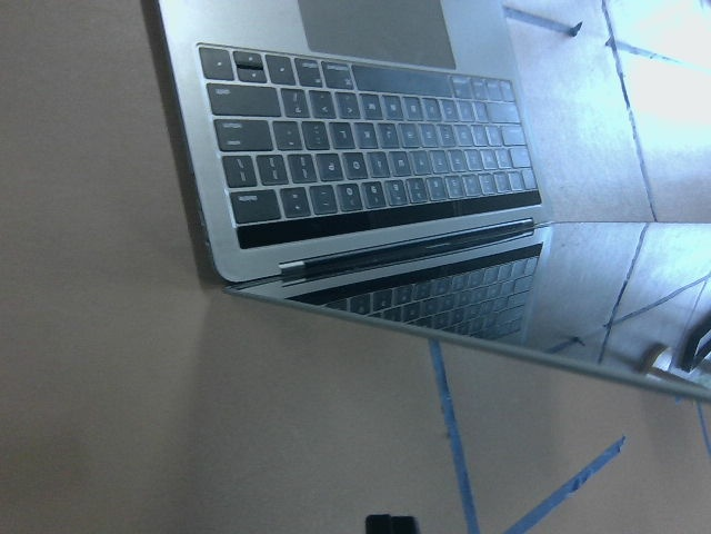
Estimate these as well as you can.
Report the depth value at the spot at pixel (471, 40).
Somewhere near 16.0 in.
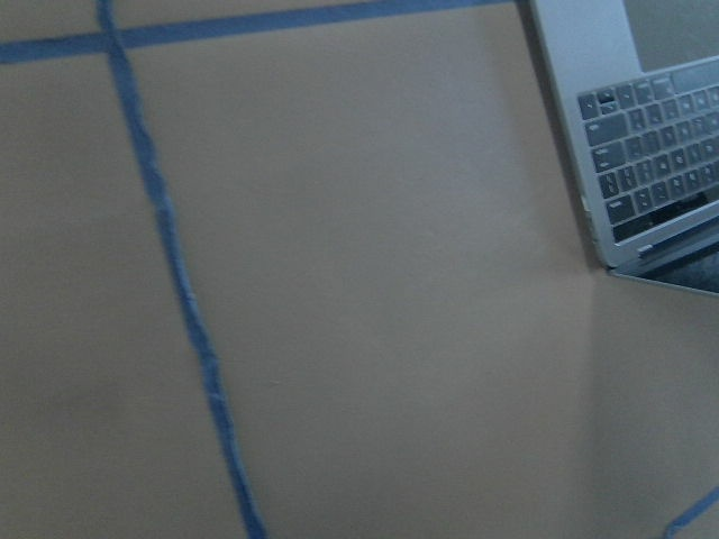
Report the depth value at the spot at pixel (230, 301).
Somewhere near 10.1 in.
